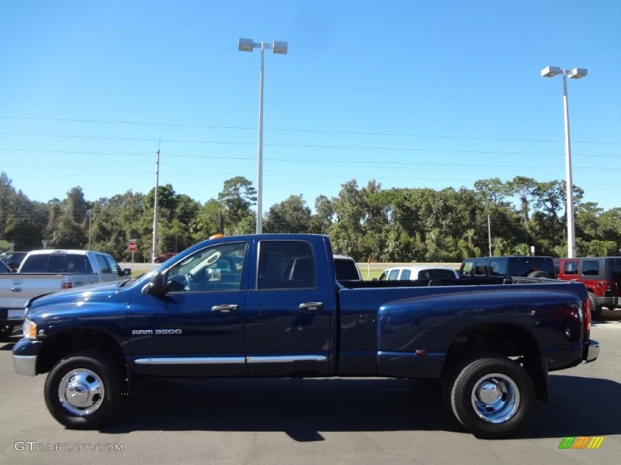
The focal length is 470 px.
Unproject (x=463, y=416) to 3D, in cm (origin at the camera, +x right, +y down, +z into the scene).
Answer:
(157, 189, 478)

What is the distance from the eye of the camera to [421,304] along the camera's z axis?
190 inches

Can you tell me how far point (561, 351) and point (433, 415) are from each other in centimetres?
162

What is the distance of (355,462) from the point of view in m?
4.14

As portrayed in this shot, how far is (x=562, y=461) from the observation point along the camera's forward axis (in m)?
4.21

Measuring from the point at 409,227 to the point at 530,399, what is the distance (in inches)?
2616

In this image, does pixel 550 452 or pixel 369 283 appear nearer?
pixel 550 452

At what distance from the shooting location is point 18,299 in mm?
9328

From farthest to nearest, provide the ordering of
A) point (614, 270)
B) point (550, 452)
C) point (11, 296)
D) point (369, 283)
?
point (614, 270)
point (11, 296)
point (369, 283)
point (550, 452)

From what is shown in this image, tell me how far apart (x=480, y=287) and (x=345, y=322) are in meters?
1.52

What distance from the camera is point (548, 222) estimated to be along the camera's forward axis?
253 feet

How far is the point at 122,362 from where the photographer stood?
512 centimetres

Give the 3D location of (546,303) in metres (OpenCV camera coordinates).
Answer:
(2.49, 0.75, 4.93)

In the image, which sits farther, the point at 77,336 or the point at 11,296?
the point at 11,296

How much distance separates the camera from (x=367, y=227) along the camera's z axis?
6750cm

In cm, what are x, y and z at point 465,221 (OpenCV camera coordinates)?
(2283, -165, 6862)

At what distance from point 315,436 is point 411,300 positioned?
1714mm

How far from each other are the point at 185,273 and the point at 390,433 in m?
2.77

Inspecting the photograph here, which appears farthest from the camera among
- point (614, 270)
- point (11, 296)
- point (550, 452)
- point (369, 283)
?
point (614, 270)

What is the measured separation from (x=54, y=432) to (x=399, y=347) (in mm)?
3712

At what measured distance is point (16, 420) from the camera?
17.2ft

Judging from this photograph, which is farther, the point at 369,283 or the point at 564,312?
the point at 369,283

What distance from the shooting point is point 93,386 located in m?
4.90
